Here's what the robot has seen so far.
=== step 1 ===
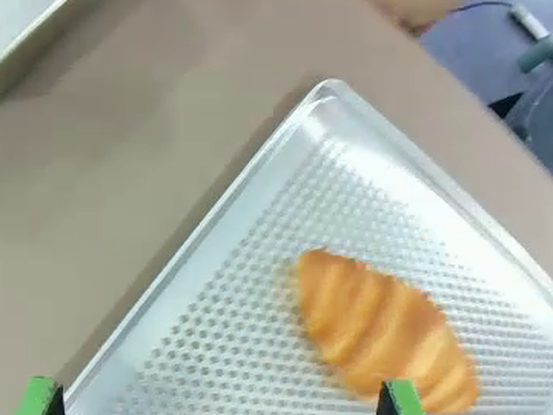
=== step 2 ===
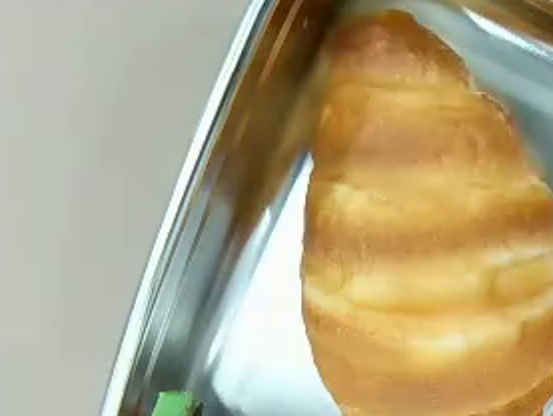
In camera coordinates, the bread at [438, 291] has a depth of 152mm.
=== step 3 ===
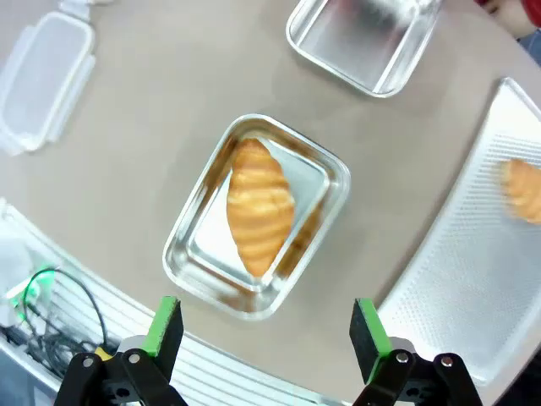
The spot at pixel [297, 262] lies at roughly 291mm from the camera.
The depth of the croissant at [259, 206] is 292mm.
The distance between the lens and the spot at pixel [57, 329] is 494mm.
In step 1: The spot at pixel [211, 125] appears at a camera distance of 339mm.
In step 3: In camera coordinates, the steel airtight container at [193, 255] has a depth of 342mm.
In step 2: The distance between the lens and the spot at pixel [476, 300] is 152mm.
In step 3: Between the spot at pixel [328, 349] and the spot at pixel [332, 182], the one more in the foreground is the spot at pixel [332, 182].
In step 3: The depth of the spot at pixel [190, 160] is 329mm.
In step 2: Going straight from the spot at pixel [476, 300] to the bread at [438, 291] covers 9mm.
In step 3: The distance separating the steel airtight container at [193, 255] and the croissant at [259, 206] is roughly 107mm.
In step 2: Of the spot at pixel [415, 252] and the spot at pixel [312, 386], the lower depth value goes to the spot at pixel [415, 252].
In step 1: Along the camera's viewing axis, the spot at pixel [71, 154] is 310mm out.
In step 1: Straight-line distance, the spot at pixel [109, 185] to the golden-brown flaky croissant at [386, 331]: 177mm.
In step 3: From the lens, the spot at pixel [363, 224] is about 342mm away.
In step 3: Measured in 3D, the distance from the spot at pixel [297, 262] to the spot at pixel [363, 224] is 101mm.
